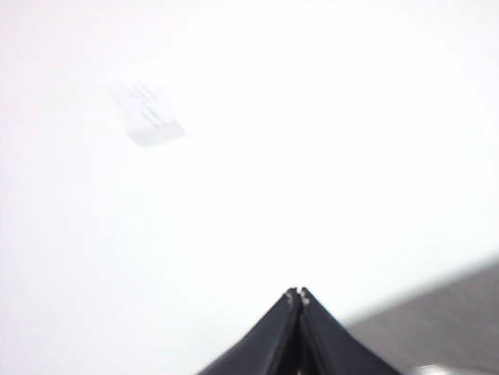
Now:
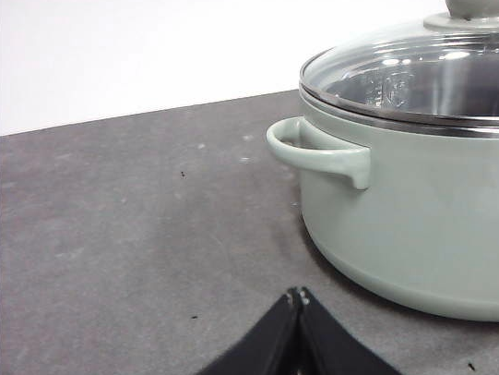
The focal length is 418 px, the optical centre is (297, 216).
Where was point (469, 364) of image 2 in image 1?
out of view
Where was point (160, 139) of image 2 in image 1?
out of view
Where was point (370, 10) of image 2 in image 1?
[350, 255]
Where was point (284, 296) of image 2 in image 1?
on the gripper
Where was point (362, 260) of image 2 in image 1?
out of view
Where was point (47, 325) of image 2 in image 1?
out of view
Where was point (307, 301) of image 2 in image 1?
on the gripper
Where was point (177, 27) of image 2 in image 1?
[198, 305]
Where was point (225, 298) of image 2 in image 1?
out of view
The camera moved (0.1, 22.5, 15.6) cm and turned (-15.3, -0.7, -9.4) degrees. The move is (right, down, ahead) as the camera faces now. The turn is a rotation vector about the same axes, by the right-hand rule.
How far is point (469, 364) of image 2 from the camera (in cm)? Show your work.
Match in image 1: out of view, so can't triangulate
Depth by eye ~ 24.2 cm
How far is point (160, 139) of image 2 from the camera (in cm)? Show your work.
Match in image 1: out of view, so can't triangulate
Depth by eye ~ 61.2 cm
